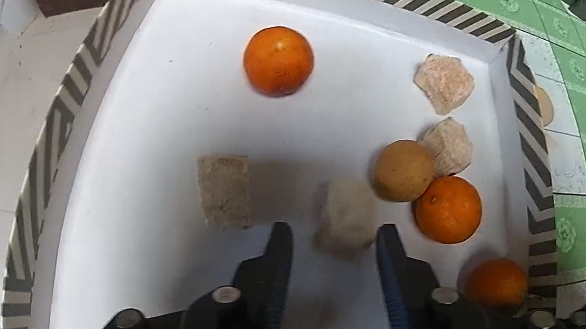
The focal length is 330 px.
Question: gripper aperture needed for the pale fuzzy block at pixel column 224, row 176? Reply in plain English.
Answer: The span of the pale fuzzy block at pixel column 224, row 176 from edge to edge is 1.8 cm.

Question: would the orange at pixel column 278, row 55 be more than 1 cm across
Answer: yep

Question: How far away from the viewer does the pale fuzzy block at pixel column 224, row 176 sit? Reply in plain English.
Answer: The camera is separated from the pale fuzzy block at pixel column 224, row 176 by 11.2 cm.

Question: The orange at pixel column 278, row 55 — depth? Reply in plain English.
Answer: Relative to the camera, the orange at pixel column 278, row 55 sits at a depth of 13.7 cm.

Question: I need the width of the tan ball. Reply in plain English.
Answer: A gripper closing on the tan ball needs an opening of about 2.7 cm.

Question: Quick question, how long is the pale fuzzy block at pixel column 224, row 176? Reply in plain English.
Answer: The longest visible dimension of the pale fuzzy block at pixel column 224, row 176 is 2.6 cm.

